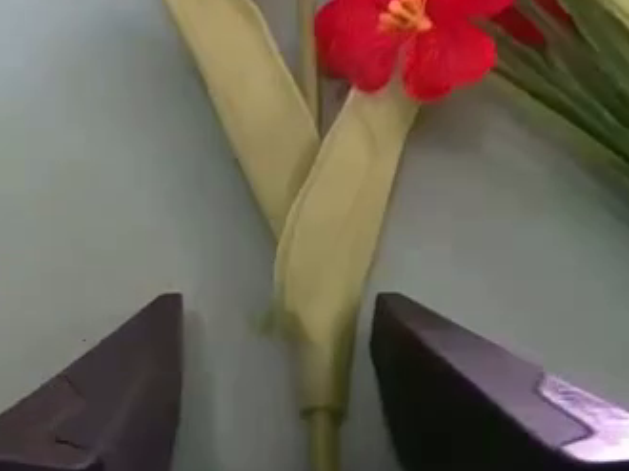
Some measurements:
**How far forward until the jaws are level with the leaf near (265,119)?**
1.9 cm

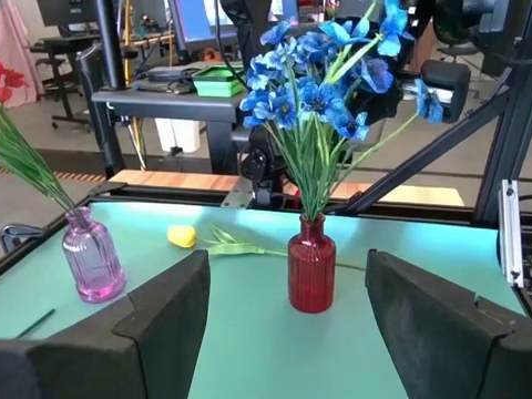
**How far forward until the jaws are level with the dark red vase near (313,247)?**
27.8 cm

